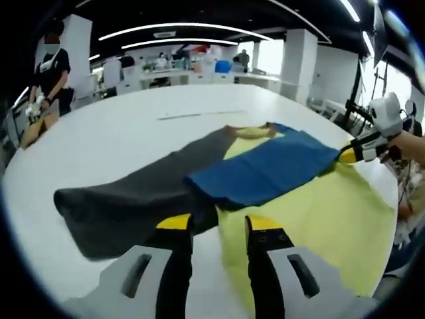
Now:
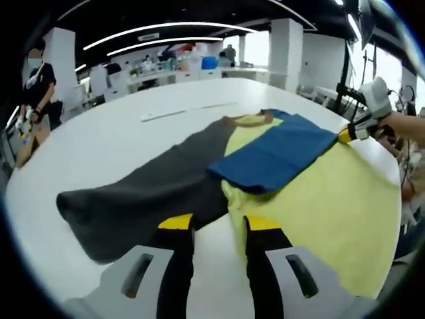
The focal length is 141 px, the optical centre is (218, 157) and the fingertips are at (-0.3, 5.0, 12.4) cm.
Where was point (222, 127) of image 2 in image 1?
[223, 137]
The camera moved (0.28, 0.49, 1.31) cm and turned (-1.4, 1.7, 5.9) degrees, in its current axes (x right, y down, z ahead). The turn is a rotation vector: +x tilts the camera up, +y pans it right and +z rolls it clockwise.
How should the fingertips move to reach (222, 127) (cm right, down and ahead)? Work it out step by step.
Match in image 1: (223, 137)
Lens distortion: small
Corrected for the turn = (223, 137) rotated by (1.4, -1.7, -5.9) degrees = (217, 133)
Parallax in y = 133 - 127 = 6 px, too small to triangulate
Depth ≈ 27.8 cm
Right of the camera = (x - centre x) · depth / focal length = (222 - 218) · 27.8 / 141 = 0.8 cm
Down from the camera = (y - centre y) · depth / focal length = (127 - 157) · 27.8 / 141 = -5.9 cm
From the fingertips = (right, down, depth) - fingertips = (0.8, -5.9, 27.8) - (-0.3, 5.0, 12.4) = (1.1, -10.9, 15.4) cm
Is that point where the fingertips would close? no
